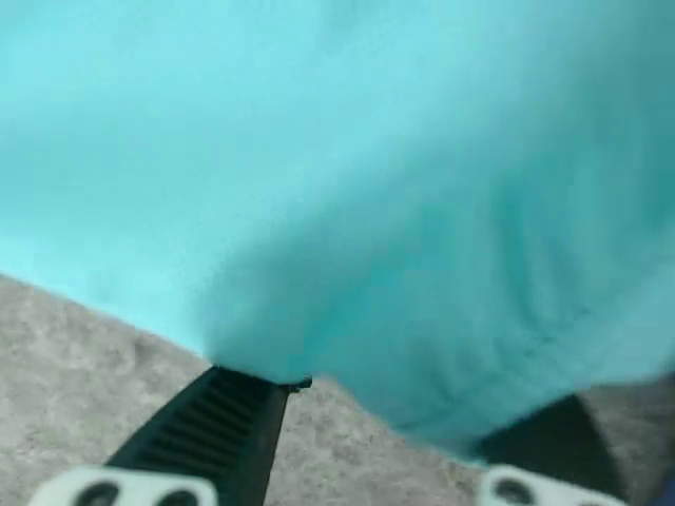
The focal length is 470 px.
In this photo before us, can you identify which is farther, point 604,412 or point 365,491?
point 365,491

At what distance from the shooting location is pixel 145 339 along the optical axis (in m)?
0.12

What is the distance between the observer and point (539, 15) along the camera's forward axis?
7.8 cm

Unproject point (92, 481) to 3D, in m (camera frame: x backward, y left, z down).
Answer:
(-0.070, 0.038, 0.034)

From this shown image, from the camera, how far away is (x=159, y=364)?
0.13 meters

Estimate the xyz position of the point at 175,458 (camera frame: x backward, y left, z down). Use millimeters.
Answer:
(-80, 29, 34)

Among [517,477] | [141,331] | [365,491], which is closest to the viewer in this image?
[517,477]

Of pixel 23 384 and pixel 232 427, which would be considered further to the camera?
pixel 23 384

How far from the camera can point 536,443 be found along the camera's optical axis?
84mm

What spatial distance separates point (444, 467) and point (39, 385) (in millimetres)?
121

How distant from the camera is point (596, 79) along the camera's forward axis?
0.08 m

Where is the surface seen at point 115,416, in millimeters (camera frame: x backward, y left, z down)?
(-140, 68, 48)

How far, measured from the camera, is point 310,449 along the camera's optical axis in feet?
0.47

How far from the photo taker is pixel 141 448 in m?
0.08

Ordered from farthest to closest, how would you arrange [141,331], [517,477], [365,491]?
[365,491]
[141,331]
[517,477]

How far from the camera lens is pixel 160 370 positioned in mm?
129

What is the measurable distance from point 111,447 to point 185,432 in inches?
3.21

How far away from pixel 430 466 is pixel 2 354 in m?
0.13

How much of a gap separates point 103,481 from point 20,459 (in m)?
0.11

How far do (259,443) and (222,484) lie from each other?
0.01 m

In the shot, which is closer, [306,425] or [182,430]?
[182,430]

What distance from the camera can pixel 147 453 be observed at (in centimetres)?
8.0
